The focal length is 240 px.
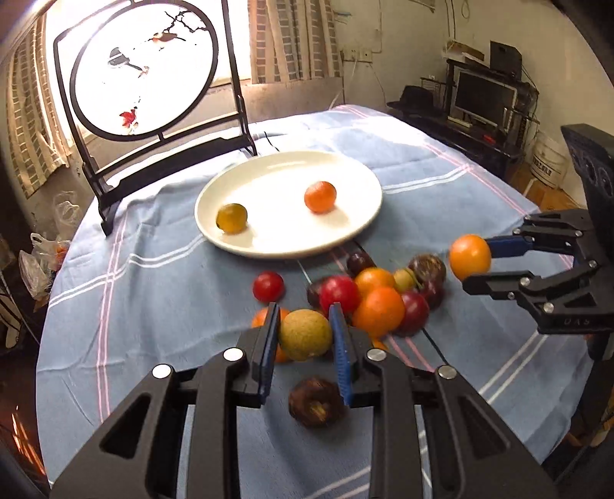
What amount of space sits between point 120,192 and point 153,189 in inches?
3.04

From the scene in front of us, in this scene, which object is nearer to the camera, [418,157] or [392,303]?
[392,303]

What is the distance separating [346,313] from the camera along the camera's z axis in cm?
16.7

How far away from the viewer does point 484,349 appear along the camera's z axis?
0.163m

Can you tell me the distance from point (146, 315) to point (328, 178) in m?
0.327

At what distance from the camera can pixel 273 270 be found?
0.256 m

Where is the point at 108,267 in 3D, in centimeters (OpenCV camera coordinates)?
(-30.5, 2.3, 27.4)

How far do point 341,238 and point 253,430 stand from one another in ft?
0.631

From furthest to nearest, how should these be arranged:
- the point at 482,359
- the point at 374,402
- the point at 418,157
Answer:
the point at 418,157 → the point at 482,359 → the point at 374,402

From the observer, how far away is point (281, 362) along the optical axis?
182 millimetres

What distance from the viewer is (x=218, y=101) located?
896 mm

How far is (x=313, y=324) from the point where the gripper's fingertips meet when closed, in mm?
28

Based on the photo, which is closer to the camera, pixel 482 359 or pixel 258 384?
pixel 258 384

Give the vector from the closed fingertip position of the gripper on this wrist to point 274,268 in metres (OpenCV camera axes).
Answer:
(-0.031, -0.017, 0.127)

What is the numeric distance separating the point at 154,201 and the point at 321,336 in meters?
0.429

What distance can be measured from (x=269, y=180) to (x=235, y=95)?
201 millimetres

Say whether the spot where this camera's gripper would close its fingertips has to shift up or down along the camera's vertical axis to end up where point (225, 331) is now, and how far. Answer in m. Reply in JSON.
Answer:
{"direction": "down", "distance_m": 0.040}

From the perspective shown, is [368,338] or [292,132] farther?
[292,132]

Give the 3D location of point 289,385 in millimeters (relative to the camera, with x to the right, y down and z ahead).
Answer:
(-11, 108, 169)

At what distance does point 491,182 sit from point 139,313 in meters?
0.606

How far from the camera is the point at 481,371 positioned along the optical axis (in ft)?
0.488

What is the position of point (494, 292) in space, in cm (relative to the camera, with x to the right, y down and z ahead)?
(12.6, 2.7, 11.6)

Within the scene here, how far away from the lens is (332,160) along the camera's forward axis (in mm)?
376

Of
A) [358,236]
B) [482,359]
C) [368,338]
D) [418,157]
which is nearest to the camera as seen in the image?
[368,338]

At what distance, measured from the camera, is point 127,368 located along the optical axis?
0.557 feet

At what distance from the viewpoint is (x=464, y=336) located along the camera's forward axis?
17.8 centimetres

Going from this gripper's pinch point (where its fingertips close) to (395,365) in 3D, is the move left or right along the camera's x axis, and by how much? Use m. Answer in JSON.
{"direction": "right", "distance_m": 0.032}
